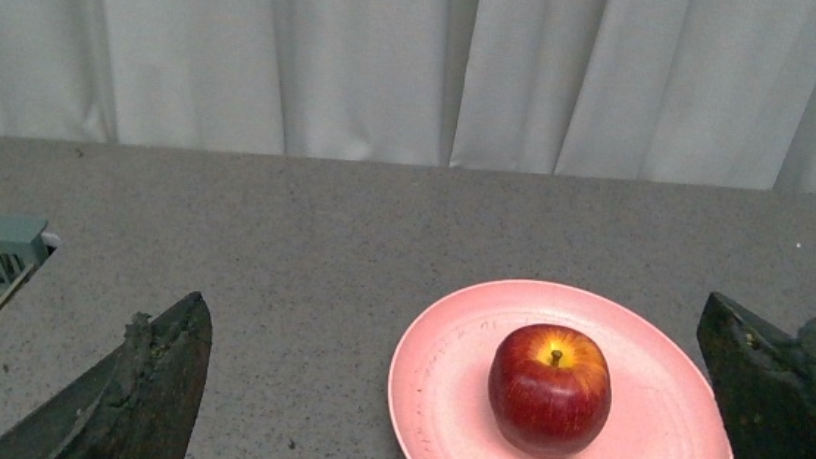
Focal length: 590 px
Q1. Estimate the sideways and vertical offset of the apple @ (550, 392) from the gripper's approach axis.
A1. right: 8.3 cm and down: 20.5 cm

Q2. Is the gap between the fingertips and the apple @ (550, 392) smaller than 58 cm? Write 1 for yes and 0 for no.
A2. 1

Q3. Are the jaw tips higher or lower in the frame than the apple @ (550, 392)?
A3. higher

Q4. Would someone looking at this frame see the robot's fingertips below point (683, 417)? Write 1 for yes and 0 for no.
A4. 0

